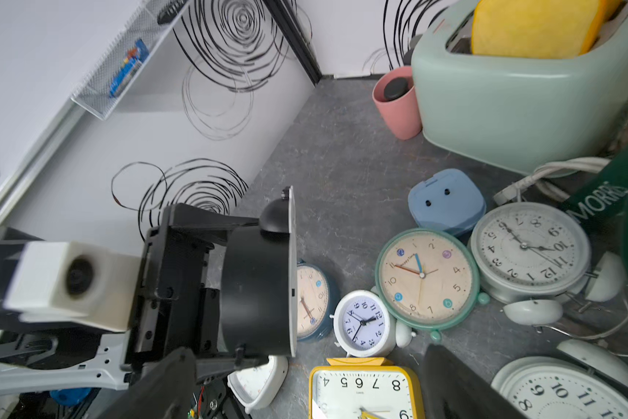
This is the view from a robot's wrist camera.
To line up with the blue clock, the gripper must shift right.
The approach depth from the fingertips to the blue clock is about 264 mm.
